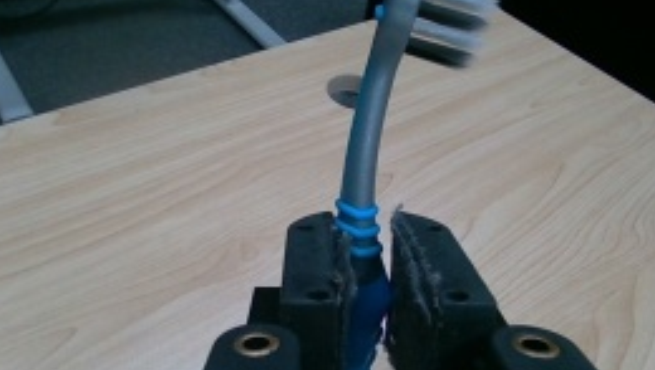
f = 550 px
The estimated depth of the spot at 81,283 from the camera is 11 inches.
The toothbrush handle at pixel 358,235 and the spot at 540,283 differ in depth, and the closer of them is the toothbrush handle at pixel 358,235.
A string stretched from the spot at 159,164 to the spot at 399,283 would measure 12 inches.
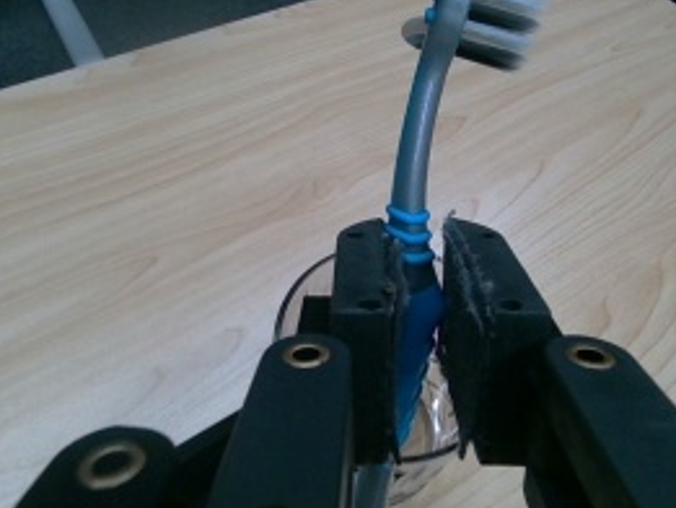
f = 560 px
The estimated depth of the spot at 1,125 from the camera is 14 inches.
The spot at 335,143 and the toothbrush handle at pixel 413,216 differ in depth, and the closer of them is the toothbrush handle at pixel 413,216.
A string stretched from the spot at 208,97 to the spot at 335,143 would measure 4 inches.
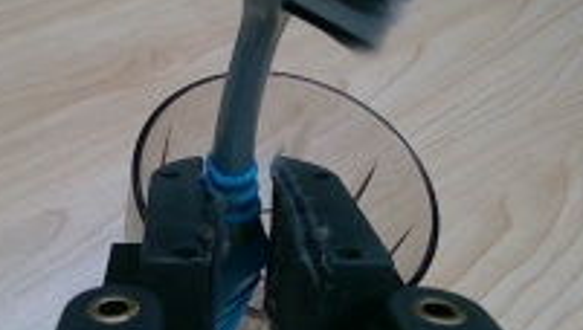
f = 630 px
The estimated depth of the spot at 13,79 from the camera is 11 inches.
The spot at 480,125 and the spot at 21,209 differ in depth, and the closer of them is the spot at 21,209.
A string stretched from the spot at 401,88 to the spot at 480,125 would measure 2 inches.
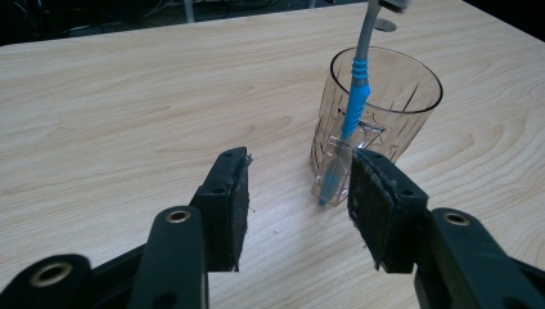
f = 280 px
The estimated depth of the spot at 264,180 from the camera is 10 inches.
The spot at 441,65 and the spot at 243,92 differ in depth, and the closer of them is the spot at 243,92.
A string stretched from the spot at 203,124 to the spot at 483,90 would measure 15 inches.
